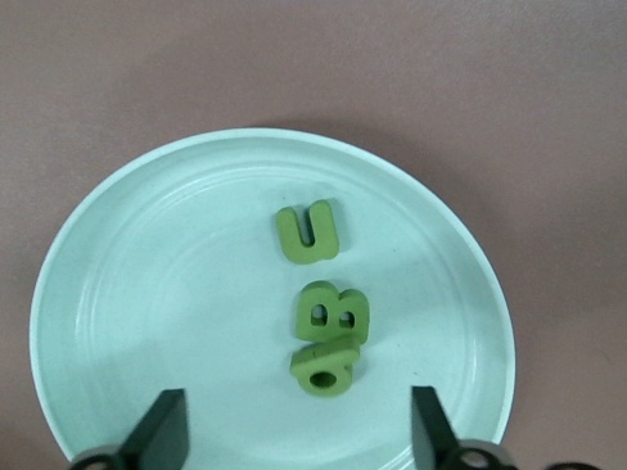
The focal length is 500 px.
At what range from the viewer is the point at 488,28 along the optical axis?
18.7 centimetres

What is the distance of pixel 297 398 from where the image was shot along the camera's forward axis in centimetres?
23.2

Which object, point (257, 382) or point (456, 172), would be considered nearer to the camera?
point (456, 172)

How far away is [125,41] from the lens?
0.20 m

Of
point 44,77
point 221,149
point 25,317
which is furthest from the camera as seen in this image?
point 25,317

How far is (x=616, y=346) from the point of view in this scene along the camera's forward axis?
21.4cm

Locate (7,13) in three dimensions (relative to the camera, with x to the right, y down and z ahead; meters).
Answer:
(-0.126, -0.091, 0.205)

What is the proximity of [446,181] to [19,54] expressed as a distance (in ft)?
0.61

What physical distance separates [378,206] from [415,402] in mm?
86

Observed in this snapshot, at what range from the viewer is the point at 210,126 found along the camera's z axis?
208mm

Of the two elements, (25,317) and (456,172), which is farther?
(25,317)

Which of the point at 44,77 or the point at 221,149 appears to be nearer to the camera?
the point at 221,149

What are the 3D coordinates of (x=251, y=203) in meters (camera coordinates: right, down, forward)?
(-0.026, -0.013, 0.209)

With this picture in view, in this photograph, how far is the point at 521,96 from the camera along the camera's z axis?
7.58 inches

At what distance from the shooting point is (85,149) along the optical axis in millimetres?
216

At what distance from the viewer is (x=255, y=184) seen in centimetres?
20.6

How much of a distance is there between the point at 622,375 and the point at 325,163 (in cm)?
16.3

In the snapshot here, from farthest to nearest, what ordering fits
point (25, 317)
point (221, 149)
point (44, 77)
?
point (25, 317), point (44, 77), point (221, 149)

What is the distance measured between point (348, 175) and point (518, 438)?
0.487 feet

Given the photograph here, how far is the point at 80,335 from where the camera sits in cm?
22.2

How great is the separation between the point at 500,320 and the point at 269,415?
116 millimetres

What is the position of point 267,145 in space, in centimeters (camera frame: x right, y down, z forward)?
(-1.7, -3.4, 18.7)

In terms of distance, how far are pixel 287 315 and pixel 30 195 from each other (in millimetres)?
126
